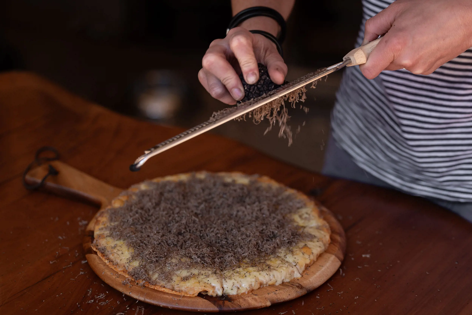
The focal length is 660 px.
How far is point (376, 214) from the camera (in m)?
0.824
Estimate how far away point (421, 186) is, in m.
0.845
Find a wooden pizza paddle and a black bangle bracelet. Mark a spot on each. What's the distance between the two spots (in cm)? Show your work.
Wooden pizza paddle: at (199, 302), depth ≈ 66.1 cm
Black bangle bracelet: at (259, 13), depth ≈ 78.4 cm
Difference in the image plane ≈ 32.4 cm
Depth difference = 78.4 - 66.1 = 12.3 cm
Distance = sqrt(difference in the image plane^2 + depth difference^2) = sqrt(32.4^2 + 12.3^2) = 34.7 cm
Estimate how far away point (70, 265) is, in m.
0.722
